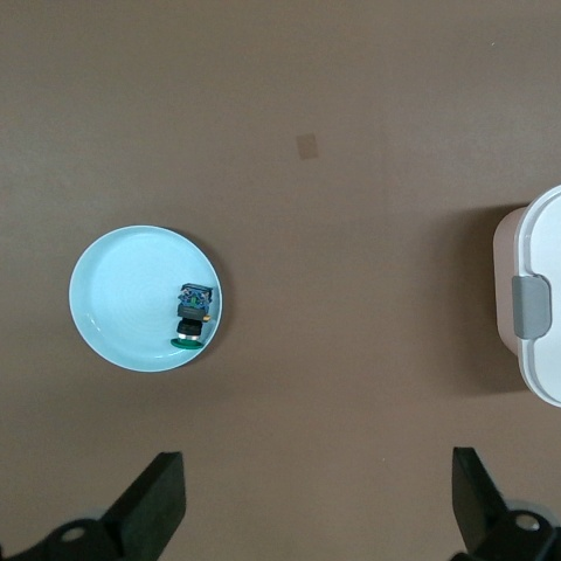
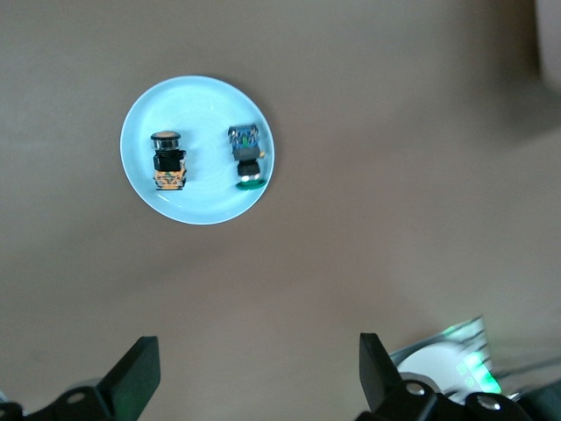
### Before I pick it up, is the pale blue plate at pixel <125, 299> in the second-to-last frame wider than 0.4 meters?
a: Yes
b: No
b: No

